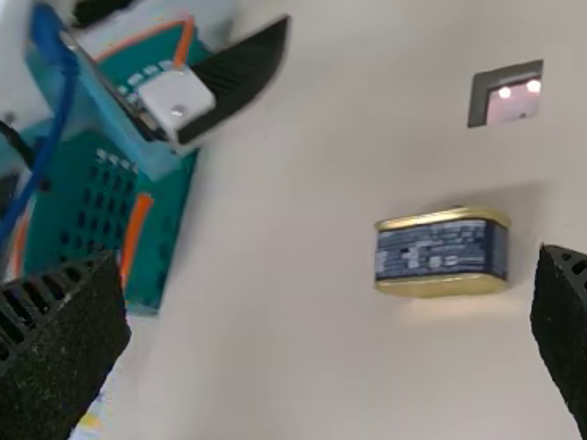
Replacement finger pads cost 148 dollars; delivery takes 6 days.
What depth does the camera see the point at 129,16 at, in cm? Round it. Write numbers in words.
one hundred eight centimetres
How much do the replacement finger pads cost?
148 dollars
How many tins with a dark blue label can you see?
Just one
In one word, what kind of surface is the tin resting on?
Table
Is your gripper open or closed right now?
Your gripper is open.
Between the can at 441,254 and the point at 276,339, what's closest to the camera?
the can at 441,254
